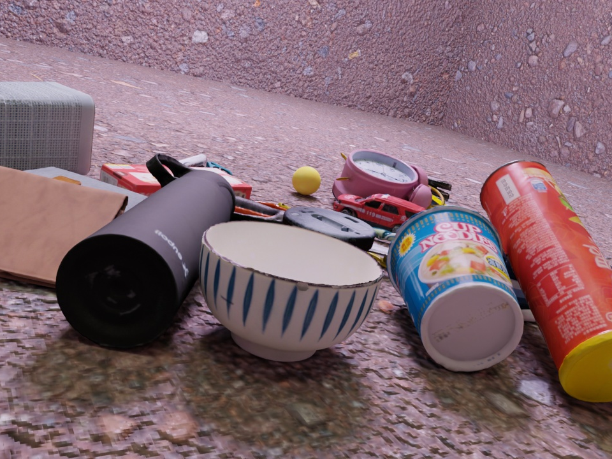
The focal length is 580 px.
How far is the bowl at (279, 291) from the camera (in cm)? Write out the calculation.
Edge pixels: (198, 277), (383, 277)
Real size across the line of sight ≈ 11.9 cm
Size in the image = 383 − 198 = 185 px
Distance = focal length × real size ÷ size in the image = 580 × 11.9 ÷ 185 = 37.3 cm
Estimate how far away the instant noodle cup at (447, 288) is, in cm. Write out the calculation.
Edge pixels: (420, 212), (496, 364)
Real size across the line of sight ≈ 12.9 cm
Size in the image = √((496 − 420)² + (364 − 212)²) = 170 px
Distance = focal length × real size ÷ size in the image = 580 × 12.9 ÷ 170 = 44.0 cm
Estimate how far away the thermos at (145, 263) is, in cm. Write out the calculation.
Edge pixels: (190, 168), (90, 340)
Real size across the line of sight ≈ 14.8 cm
Size in the image = √((190 − 90)² + (340 − 168)²) = 199 px
Distance = focal length × real size ÷ size in the image = 580 × 14.8 ÷ 199 = 43.1 cm
